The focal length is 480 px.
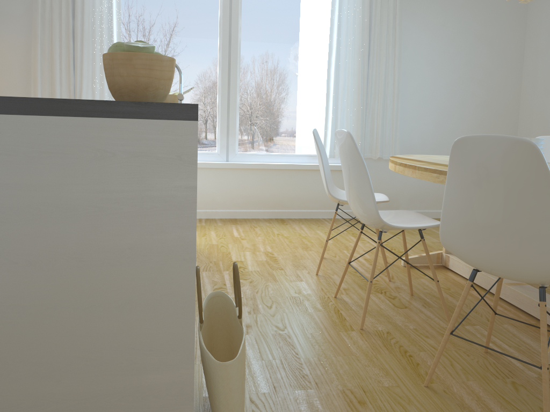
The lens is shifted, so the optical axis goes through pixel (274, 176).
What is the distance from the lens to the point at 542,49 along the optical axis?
4705 mm

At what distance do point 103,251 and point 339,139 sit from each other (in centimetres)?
142

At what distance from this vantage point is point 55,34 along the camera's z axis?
411 centimetres

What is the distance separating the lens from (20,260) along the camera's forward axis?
1.08m

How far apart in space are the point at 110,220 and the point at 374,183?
13.1 feet

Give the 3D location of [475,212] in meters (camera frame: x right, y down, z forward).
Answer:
(0.63, 0.12, 1.50)

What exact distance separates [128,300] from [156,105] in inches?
18.3

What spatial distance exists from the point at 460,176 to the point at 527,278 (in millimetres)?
370

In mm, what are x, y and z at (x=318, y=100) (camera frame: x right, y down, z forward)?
(437, -754, 4745)

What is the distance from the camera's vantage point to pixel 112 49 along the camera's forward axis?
4.41 ft

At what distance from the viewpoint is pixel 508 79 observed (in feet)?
16.3

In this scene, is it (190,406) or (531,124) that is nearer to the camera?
(190,406)

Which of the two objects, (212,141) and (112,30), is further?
(212,141)

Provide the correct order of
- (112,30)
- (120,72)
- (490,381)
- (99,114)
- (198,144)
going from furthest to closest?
(198,144)
(112,30)
(490,381)
(120,72)
(99,114)

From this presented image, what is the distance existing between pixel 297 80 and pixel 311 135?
57 centimetres

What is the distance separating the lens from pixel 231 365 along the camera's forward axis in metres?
1.18

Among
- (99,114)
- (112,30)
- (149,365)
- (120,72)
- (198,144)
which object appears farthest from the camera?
(198,144)

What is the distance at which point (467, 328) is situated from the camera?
86.9 inches

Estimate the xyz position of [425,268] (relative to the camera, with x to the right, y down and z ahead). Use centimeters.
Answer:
(100, 61, 315)

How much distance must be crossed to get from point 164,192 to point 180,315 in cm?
30

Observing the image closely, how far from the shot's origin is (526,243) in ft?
4.62

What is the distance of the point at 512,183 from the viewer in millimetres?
1382

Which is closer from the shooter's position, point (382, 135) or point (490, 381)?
point (490, 381)
